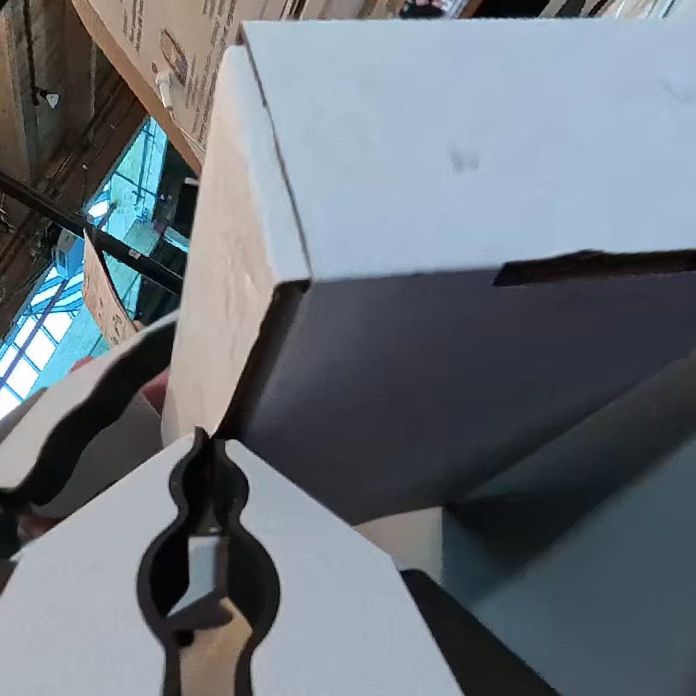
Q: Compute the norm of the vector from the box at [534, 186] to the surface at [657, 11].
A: 30.3cm
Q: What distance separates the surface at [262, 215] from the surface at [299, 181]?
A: 0.7cm
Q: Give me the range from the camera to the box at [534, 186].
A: 11.7cm
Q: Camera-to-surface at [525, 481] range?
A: 22.5cm
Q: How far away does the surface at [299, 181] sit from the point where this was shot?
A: 10.7cm
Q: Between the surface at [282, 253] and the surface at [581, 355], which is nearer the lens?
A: The surface at [282, 253]
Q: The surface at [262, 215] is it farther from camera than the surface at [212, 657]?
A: No
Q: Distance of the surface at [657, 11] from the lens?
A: 37.6cm
